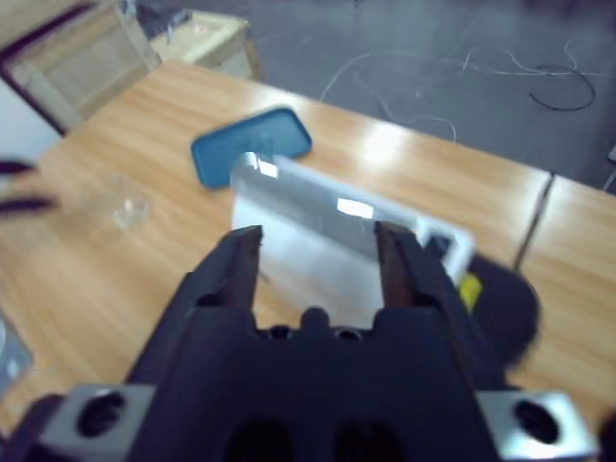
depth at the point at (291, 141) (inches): 23.6
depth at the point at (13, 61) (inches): 31.3
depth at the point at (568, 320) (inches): 14.0
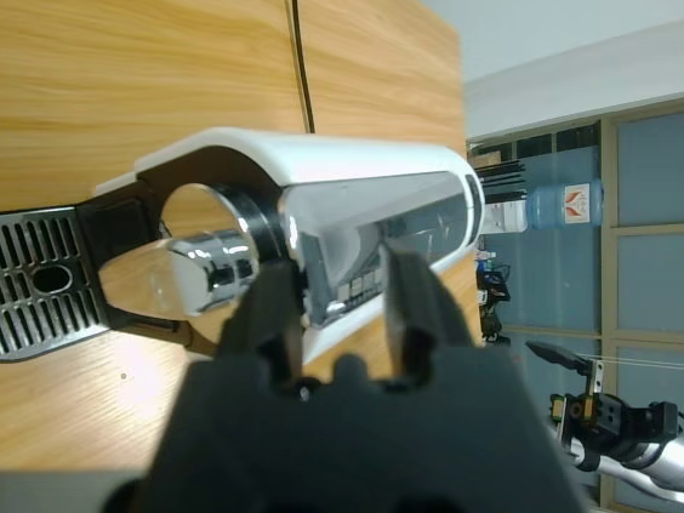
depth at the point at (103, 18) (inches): 10.4
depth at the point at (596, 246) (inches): 94.2
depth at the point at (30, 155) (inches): 9.0
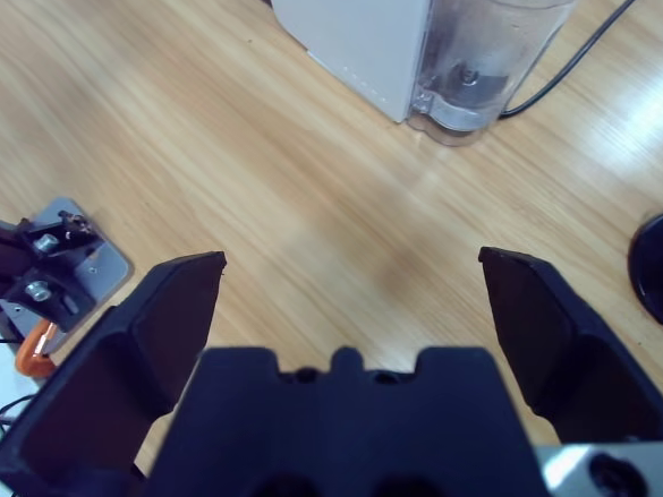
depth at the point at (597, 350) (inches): 2.7
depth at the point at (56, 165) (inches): 13.9
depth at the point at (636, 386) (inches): 2.4
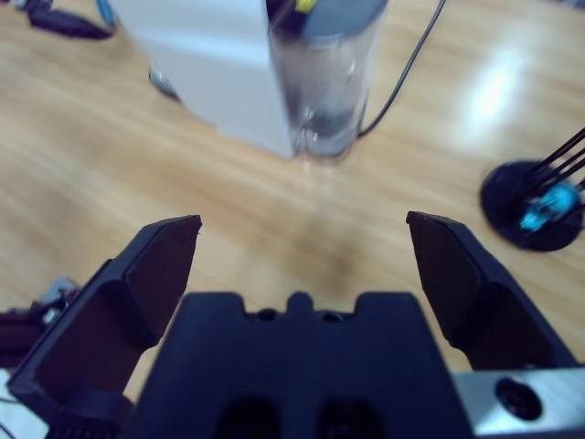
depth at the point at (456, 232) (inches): 3.6
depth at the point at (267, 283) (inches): 12.5
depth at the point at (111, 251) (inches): 13.8
